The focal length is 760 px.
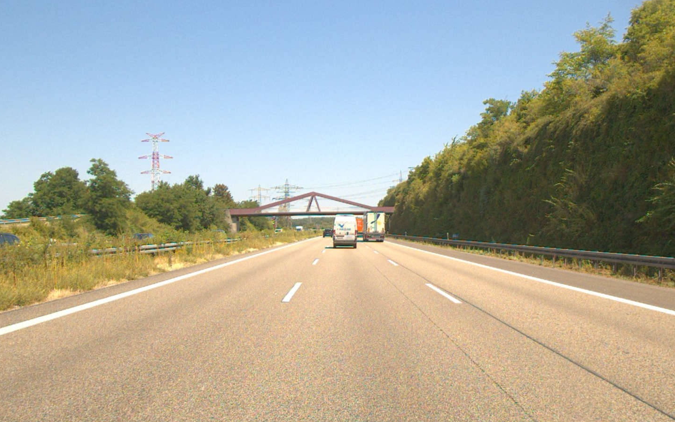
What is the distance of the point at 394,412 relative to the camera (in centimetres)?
640

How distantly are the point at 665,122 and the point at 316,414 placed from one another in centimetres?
2970

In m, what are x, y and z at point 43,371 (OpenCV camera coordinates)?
(-3.13, 1.63, 8.14)

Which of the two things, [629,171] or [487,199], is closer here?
[629,171]

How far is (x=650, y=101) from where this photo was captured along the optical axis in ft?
113

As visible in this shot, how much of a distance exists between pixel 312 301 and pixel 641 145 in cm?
2335

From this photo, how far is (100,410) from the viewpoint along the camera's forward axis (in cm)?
642

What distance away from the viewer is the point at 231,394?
701 centimetres

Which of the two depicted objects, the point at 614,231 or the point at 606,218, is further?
the point at 606,218

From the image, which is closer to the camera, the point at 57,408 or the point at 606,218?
the point at 57,408

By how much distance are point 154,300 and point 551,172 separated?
36510 millimetres

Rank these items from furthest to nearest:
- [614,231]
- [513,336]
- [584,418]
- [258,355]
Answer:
[614,231], [513,336], [258,355], [584,418]

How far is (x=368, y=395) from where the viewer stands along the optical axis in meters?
7.09

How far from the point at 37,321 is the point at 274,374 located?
610 cm

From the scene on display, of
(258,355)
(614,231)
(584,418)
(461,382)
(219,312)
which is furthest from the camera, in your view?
(614,231)

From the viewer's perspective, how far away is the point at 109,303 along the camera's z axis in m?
15.4

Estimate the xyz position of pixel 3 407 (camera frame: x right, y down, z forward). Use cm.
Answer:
(-281, 158, 645)

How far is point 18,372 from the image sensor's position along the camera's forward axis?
26.3 ft

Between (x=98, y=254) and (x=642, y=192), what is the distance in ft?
74.0

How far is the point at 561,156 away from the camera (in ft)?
152

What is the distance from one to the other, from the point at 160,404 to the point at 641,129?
1270 inches

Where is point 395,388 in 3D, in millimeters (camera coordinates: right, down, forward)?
(564, 1650, 7348)

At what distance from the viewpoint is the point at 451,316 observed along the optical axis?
44.2 ft
